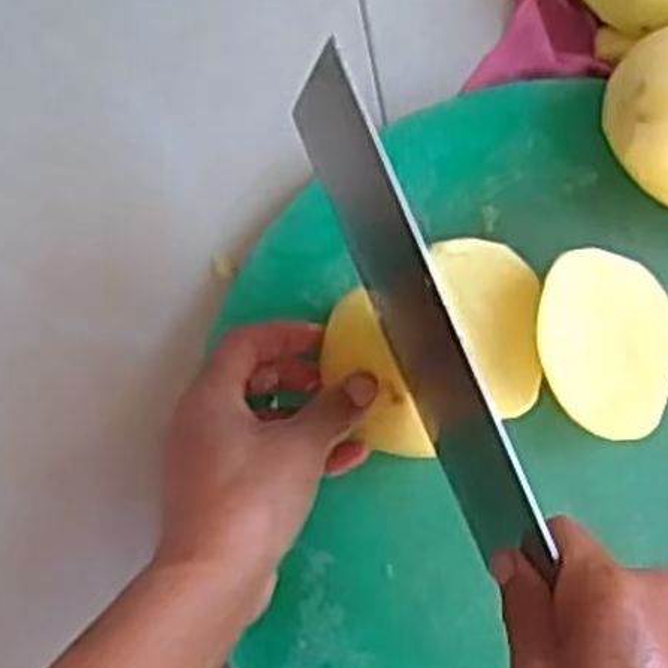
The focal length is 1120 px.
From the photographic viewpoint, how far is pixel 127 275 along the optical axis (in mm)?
596

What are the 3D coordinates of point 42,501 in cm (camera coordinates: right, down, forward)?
(-15.2, 8.9, 59.3)

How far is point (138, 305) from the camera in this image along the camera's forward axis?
599 mm

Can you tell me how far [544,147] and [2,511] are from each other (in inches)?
13.64

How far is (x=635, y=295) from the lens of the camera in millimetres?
550

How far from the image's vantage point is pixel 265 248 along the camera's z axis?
57.9 centimetres

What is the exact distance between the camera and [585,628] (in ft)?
1.246

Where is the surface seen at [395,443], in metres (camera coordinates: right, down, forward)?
(0.029, 0.052, 0.520)

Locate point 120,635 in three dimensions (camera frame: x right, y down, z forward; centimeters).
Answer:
(-7.5, 10.7, 39.4)

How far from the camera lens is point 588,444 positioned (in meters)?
0.577

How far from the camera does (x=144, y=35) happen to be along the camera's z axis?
1.985 feet

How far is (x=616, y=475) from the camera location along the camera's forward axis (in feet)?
1.894

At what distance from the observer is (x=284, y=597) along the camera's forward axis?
560mm
